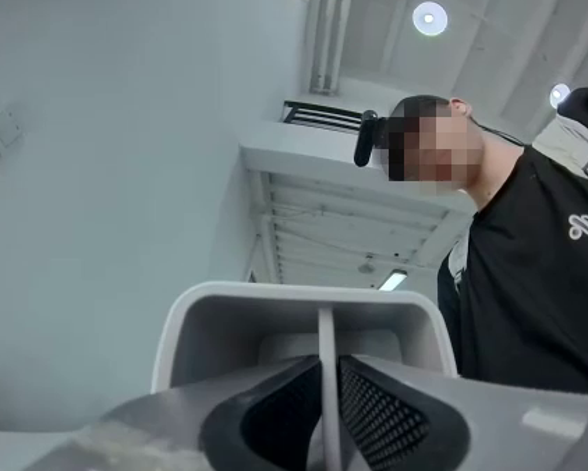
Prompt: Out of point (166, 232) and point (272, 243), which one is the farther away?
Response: It's point (272, 243).

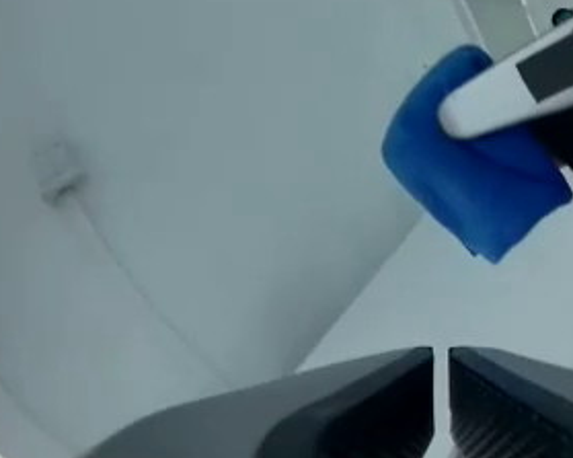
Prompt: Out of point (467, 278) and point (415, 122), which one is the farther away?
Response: It's point (467, 278).

